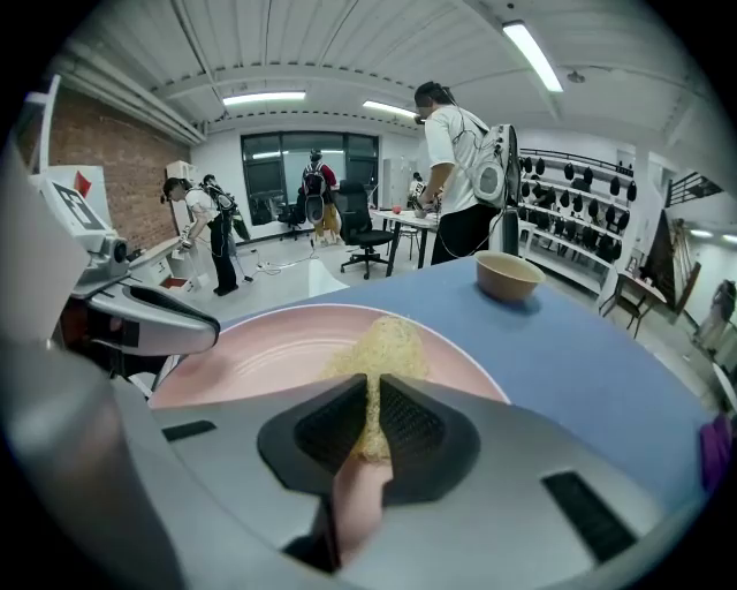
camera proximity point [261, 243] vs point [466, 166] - point [466, 166]
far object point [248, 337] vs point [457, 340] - point [457, 340]
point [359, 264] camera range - 2.23 m
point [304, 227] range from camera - 3.78 m
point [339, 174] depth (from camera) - 3.90 m
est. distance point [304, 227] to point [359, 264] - 2.40 m
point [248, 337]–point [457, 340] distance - 0.21 m
